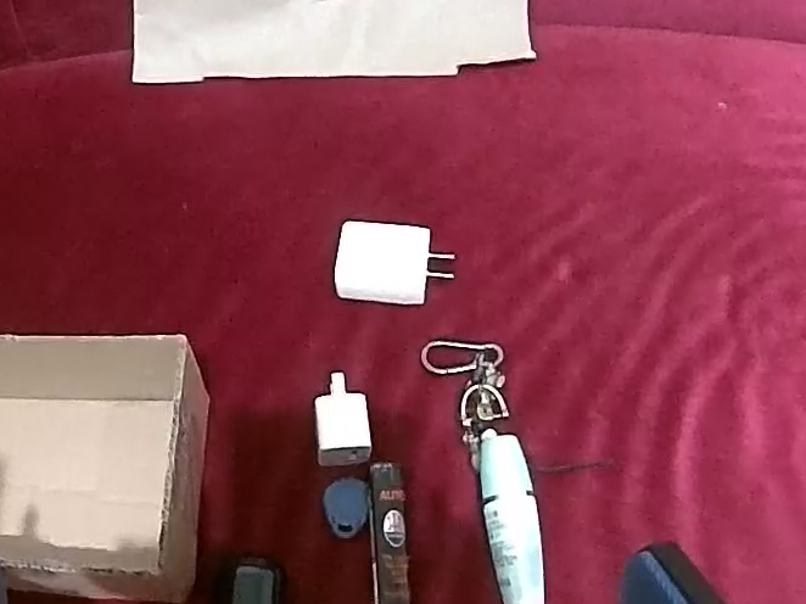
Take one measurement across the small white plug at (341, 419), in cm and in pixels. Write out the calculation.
Real size ≈ 5.0 cm
Edge pixels: (337, 372), (346, 466)
Size in the image = √((346 − 337)² + (466 − 372)²) = 94 px
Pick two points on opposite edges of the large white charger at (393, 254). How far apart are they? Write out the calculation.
Real size ≈ 4.8 cm
Edge pixels: (389, 305), (396, 224)
Size in the image = √((396 − 389)² + (305 − 224)²) = 81 px
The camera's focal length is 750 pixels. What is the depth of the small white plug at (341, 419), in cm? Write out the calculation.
Distance from the camera = focal length × real size ÷ size in the image = 750 × 5.0 ÷ 94 = 39.9 cm
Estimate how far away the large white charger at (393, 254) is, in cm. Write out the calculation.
Distance from the camera = focal length × real size ÷ size in the image = 750 × 4.8 ÷ 81 = 44.4 cm
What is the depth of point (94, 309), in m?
0.45
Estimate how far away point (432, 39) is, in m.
0.54
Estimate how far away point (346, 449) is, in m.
0.38
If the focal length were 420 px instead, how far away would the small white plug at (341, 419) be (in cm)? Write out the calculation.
Distance from the camera = focal length × real size ÷ size in the image = 420 × 5.0 ÷ 94 = 22.3 cm
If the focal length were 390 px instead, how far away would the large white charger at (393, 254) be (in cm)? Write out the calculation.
Distance from the camera = focal length × real size ÷ size in the image = 390 × 4.8 ÷ 81 = 23.1 cm
